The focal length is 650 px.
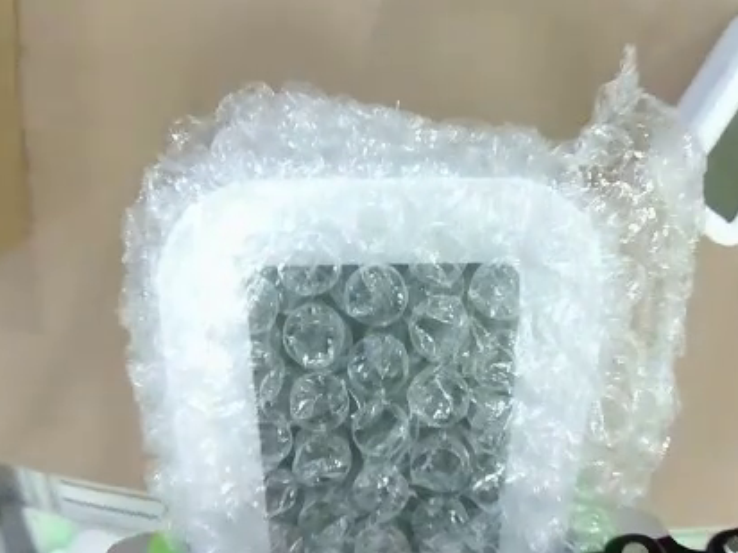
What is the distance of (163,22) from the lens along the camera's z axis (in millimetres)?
368

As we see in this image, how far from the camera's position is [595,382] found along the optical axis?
0.092 m

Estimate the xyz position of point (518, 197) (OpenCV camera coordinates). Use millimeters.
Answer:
(20, -11, 86)

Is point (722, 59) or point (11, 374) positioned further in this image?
point (11, 374)

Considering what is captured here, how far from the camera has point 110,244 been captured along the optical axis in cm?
42.9

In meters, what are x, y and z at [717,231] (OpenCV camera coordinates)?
(0.203, -0.026, 0.343)

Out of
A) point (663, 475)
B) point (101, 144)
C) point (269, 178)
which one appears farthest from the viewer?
point (663, 475)

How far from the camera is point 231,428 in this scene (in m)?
0.092

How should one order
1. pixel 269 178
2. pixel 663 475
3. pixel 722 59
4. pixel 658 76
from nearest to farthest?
pixel 269 178 < pixel 722 59 < pixel 658 76 < pixel 663 475

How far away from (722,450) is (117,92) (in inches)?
20.45

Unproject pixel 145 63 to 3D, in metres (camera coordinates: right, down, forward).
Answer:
(-0.140, -0.134, 0.378)

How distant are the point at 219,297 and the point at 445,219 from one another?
0.106ft

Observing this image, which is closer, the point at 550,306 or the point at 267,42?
the point at 550,306

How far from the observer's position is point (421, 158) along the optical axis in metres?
0.086

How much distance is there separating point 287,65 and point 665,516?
1.508ft

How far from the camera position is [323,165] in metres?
0.084

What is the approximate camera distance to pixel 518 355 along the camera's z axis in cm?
9.0

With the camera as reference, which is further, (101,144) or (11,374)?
(11,374)

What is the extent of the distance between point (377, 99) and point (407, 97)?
18mm

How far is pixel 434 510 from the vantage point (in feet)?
0.314

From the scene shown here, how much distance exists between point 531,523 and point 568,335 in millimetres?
32

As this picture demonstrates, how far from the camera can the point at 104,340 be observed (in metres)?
0.461

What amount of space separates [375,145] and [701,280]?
38.9cm
